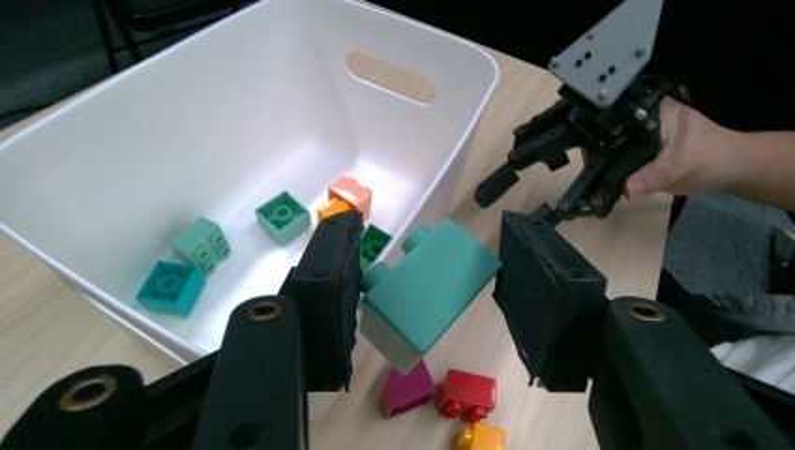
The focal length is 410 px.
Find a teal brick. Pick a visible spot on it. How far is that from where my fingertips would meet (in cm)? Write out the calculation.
Where the fingertips would meet: at (432, 252), depth ≈ 11.4 cm
Teal brick: at (203, 248), depth ≈ 29.4 cm
Ahead = object depth - fingertip depth = 29.4 - 11.4 = 18.0 cm
Right of the fingertips ≈ -15.0 cm
Down from the fingertips ≈ 0.9 cm
Total distance = sqrt(ahead^2 + right^2 + down^2) = sqrt(18.0^2 + (-15.0)^2 + 0.9^2) = 23.4 cm
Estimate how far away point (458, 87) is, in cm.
30.9
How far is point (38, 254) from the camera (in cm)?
15.3
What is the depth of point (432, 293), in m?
0.08
